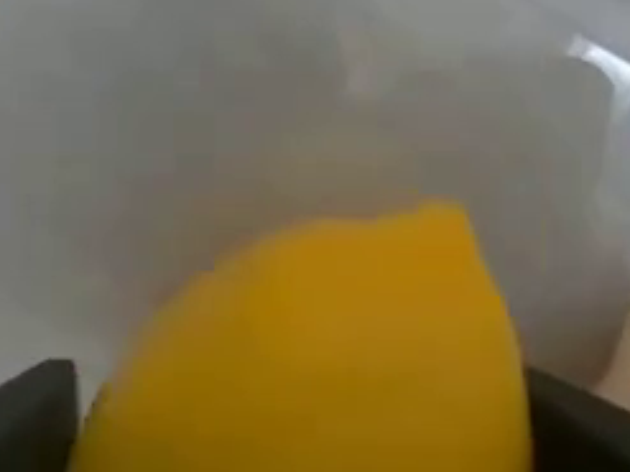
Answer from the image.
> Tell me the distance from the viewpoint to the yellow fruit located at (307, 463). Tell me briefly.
Estimated at 8 cm.
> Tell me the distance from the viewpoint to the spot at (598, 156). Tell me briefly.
Estimated at 13 cm.
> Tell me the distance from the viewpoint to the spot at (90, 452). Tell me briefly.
Estimated at 9 cm.
